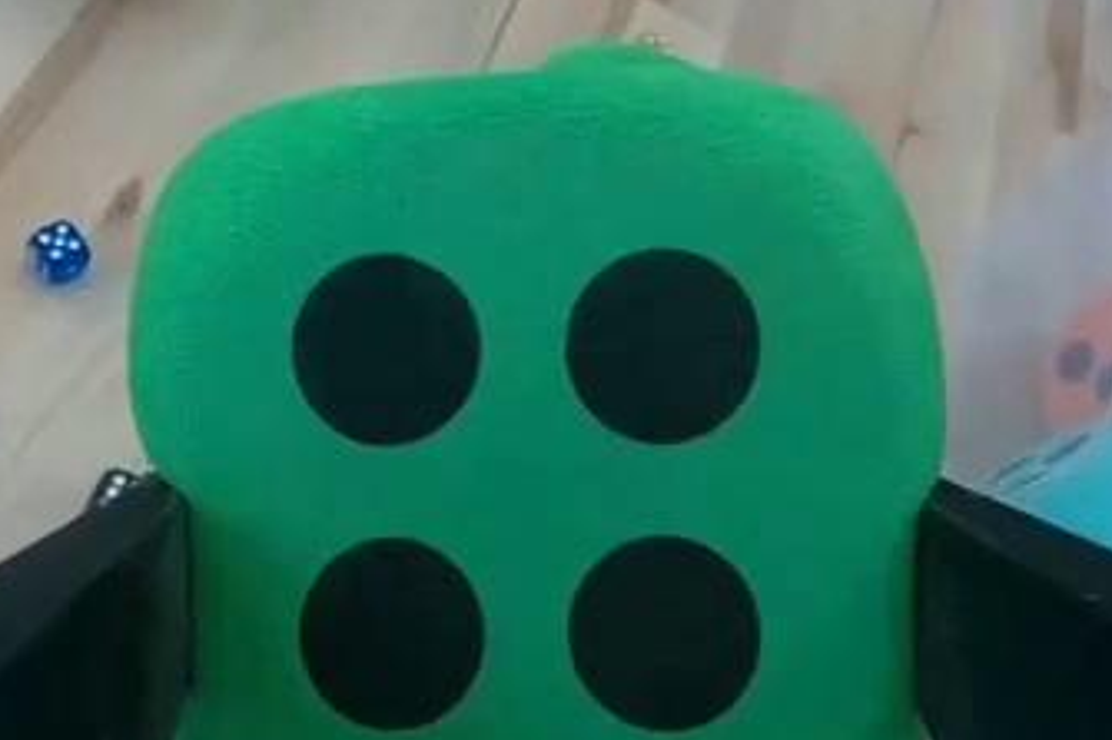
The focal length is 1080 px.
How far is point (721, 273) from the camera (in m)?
0.10
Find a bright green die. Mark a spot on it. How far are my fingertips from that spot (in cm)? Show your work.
Where the fingertips would meet: at (551, 509), depth ≈ 11.0 cm
Bright green die: at (522, 479), depth ≈ 9.7 cm
Forward = object depth − fingertip depth = 9.7 − 11.0 = -1.3 cm
Right of the fingertips ≈ -0.4 cm
Down from the fingertips ≈ -0.5 cm
Total distance = √(forward² + right² + down²) = √((-1.3)² + (-0.4)² + (-0.5)²) = 1.4 cm
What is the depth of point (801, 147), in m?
0.10
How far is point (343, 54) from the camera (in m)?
0.39
